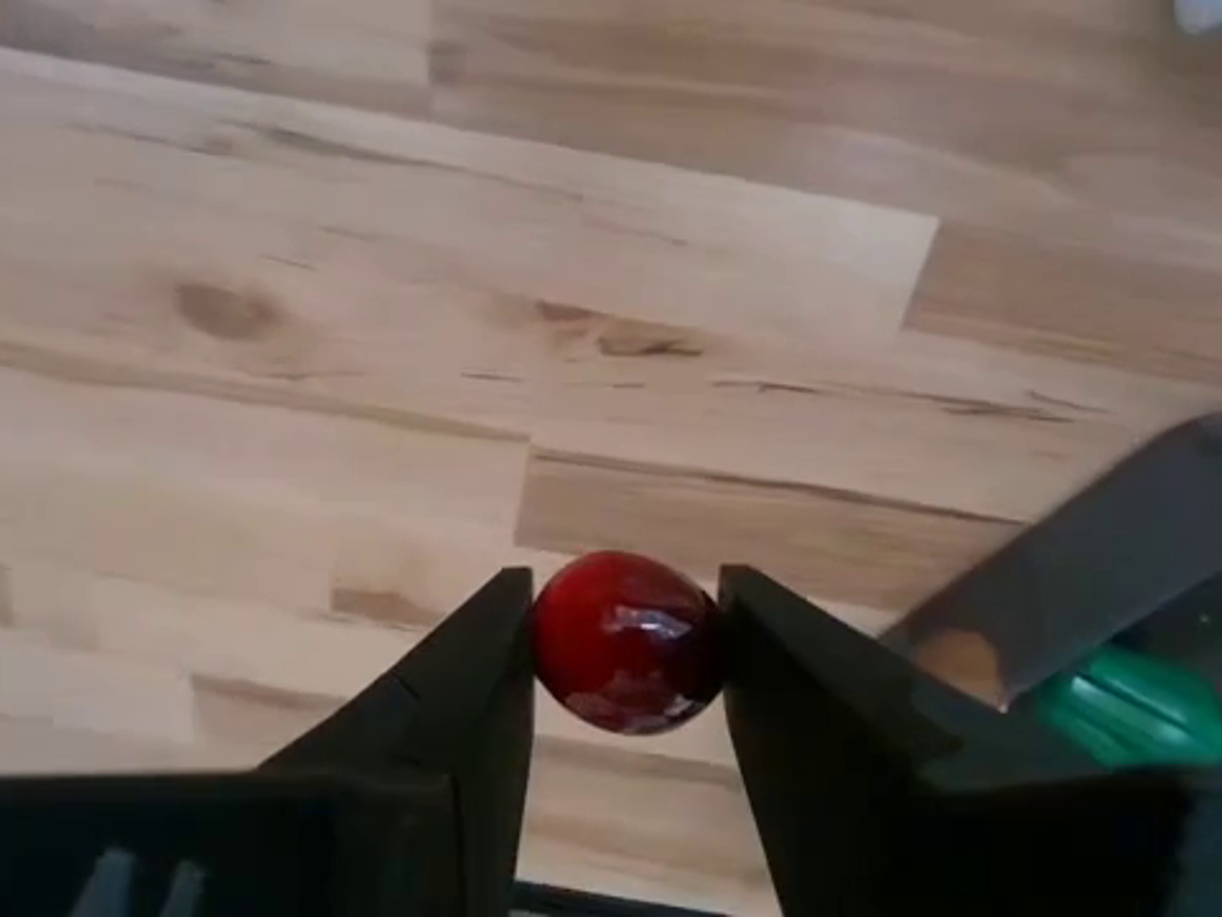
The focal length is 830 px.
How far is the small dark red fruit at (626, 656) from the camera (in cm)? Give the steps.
True span ≈ 2.1 cm
Opposite edges: (626, 554), (626, 734)
Apparent span = 734 − 554 = 180 px
Distance from the camera = focal length × true span / apparent span = 830 × 2.1 / 180 = 9.7 cm
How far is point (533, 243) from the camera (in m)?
0.239
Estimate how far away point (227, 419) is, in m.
0.273
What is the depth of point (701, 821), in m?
0.350
